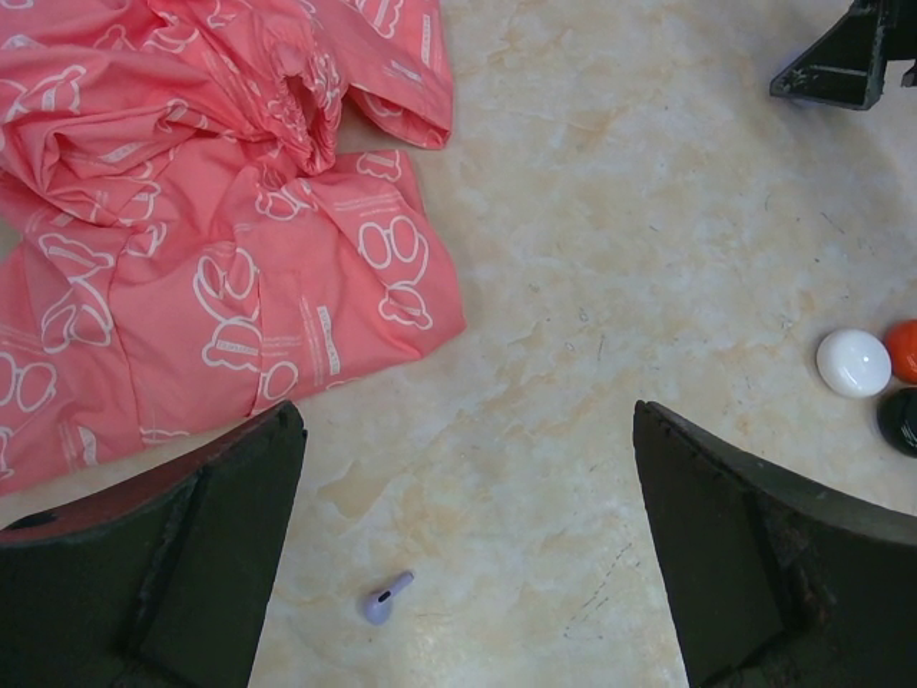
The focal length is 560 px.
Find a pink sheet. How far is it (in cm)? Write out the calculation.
Pixel: (211, 268)
Edges: (17, 247), (443, 247)
Span in pixels = 443 - 17 = 426 px
True span ≈ 21.7 cm
Depth = focal length × true span / span in pixels = 560 × 21.7 / 426 = 28.5 cm
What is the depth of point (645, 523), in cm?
35.1
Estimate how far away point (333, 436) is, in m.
0.339
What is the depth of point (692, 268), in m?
0.406
